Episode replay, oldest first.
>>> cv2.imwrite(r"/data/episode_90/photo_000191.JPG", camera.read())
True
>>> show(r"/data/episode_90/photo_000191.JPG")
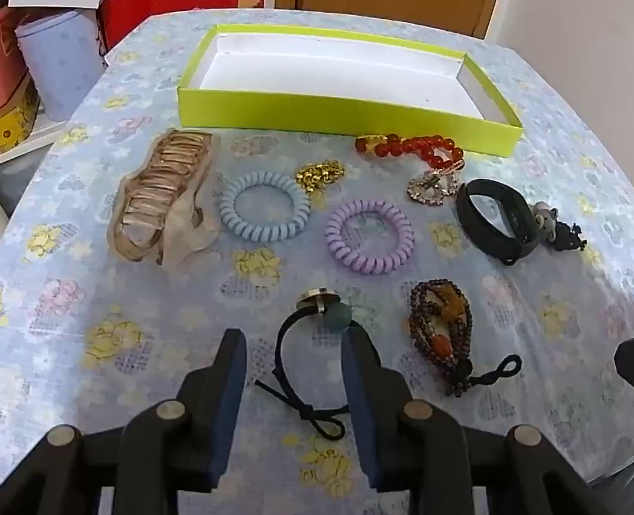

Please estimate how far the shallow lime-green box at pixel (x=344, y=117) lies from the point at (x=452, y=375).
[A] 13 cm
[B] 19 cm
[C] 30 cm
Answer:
[B] 19 cm
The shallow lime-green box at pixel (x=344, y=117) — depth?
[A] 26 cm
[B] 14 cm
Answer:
[A] 26 cm
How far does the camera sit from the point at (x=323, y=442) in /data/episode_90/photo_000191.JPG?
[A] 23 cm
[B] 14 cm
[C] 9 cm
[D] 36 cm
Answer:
[B] 14 cm
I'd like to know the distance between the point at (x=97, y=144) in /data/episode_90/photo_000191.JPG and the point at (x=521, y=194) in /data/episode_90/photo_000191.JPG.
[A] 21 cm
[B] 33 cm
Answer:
[B] 33 cm
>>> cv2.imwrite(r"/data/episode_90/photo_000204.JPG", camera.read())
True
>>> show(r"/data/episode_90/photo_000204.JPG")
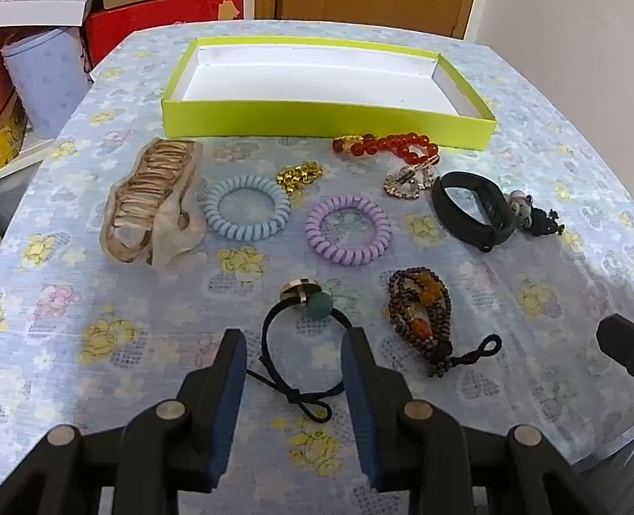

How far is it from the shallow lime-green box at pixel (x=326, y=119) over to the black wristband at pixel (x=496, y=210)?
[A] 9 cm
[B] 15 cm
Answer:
[B] 15 cm
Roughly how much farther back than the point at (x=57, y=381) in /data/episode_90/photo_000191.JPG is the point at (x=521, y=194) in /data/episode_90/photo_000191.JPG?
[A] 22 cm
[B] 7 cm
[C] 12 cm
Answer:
[C] 12 cm
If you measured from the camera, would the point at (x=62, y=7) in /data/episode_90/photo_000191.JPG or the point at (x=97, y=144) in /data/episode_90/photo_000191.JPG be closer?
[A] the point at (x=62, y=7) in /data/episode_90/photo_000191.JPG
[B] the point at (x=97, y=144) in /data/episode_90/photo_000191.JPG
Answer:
[B] the point at (x=97, y=144) in /data/episode_90/photo_000191.JPG
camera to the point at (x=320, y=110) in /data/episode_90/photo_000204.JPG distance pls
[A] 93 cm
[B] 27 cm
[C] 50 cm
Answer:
[B] 27 cm
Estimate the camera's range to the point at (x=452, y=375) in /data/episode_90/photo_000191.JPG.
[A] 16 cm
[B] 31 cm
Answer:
[A] 16 cm
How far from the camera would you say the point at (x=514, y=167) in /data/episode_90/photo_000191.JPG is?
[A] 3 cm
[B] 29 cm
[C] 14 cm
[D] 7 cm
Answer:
[B] 29 cm
